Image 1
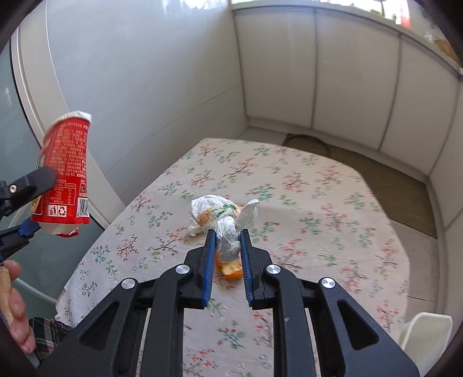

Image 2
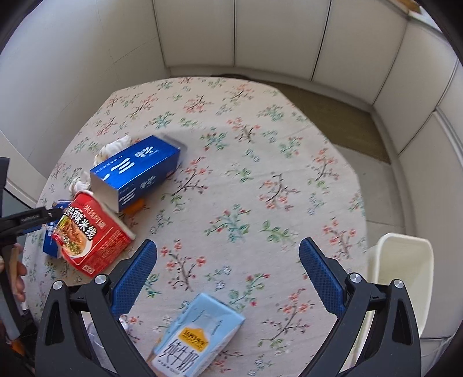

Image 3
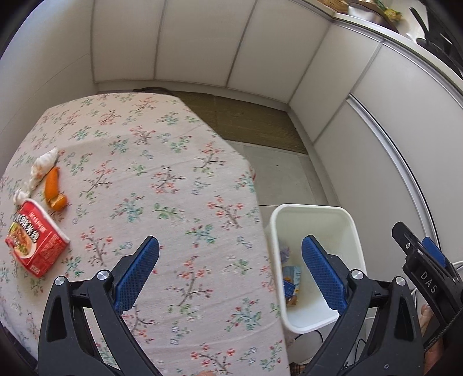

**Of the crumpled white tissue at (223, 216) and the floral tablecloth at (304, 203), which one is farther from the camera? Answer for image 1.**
the floral tablecloth

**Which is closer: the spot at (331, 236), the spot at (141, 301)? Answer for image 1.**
the spot at (141, 301)

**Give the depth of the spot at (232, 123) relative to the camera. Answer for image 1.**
902 mm

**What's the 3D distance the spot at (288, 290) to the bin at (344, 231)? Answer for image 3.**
211 mm

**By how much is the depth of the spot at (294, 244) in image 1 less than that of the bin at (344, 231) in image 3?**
75 mm

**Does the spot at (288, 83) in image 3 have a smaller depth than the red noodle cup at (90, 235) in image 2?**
no

